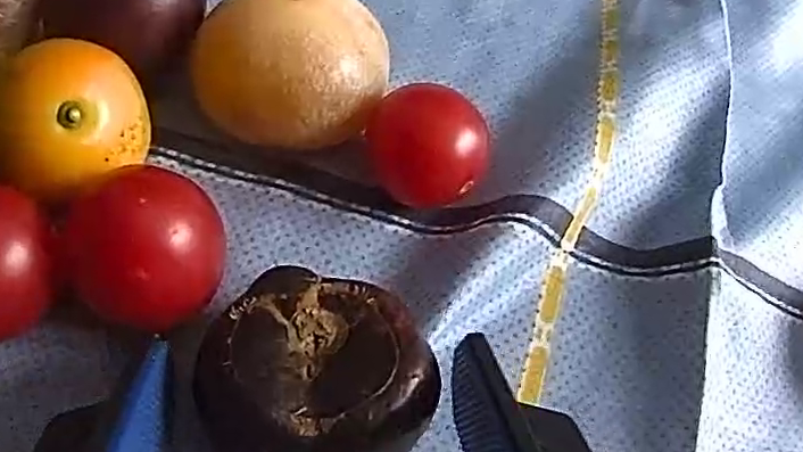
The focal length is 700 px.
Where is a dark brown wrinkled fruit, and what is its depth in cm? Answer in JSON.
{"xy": [314, 381], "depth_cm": 11.0}
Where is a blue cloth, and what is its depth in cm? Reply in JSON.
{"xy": [681, 6], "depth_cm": 20.1}
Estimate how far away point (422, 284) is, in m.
0.141
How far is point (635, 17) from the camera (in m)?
0.203
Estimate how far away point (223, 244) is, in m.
0.126
